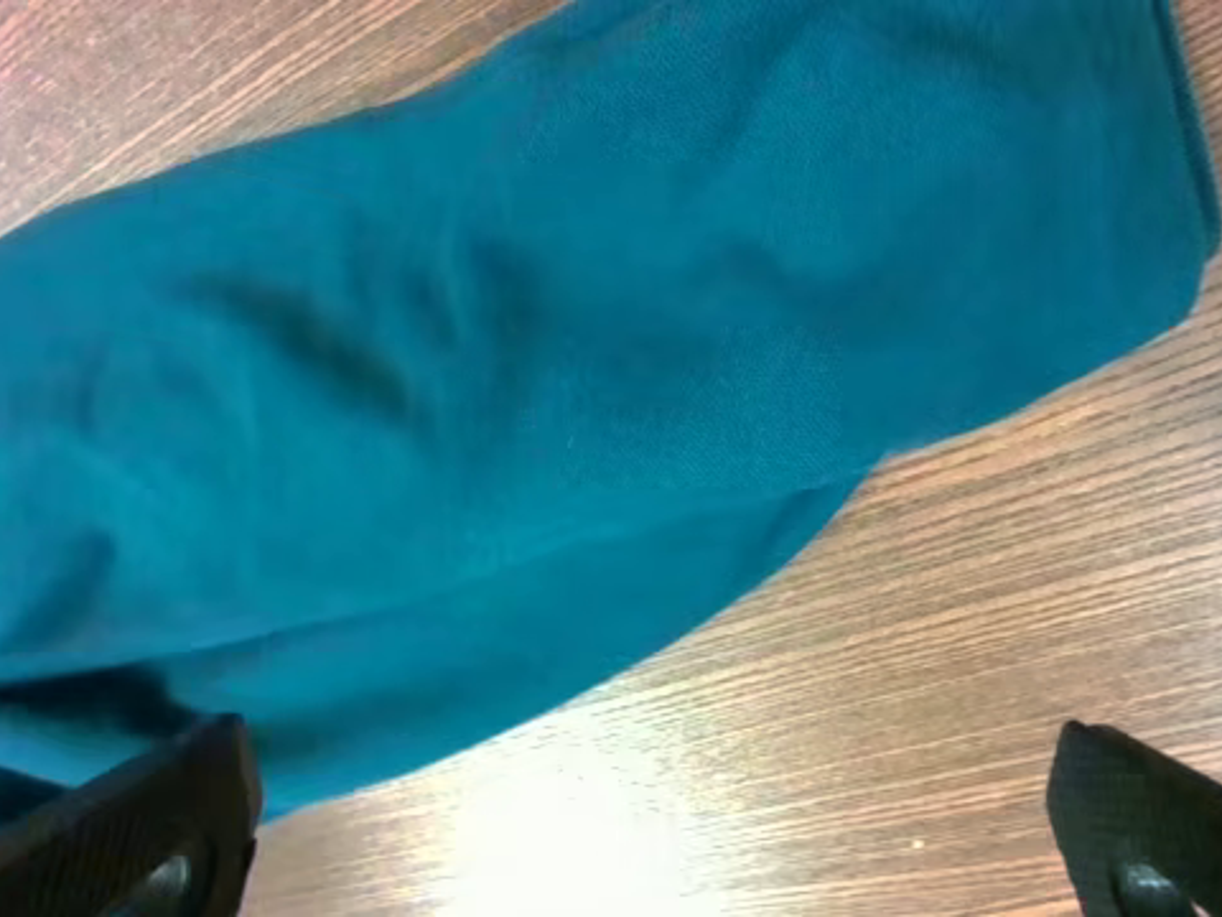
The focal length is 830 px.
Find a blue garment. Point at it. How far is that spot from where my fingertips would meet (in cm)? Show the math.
Where the fingertips would meet: pixel (670, 759), depth ≈ 9.5 cm
Blue garment: pixel (383, 411), depth ≈ 21.7 cm
Forward = object depth - fingertip depth = 21.7 - 9.5 = 12.2 cm
Right of the fingertips ≈ -7.6 cm
Down from the fingertips ≈ -4.6 cm
Straight-line distance = √(forward² + right² + down²) = √(12.2² + (-7.6)² + (-4.6)²) = 15.1 cm
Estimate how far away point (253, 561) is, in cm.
23.7
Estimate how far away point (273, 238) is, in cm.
21.5
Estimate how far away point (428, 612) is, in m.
0.235
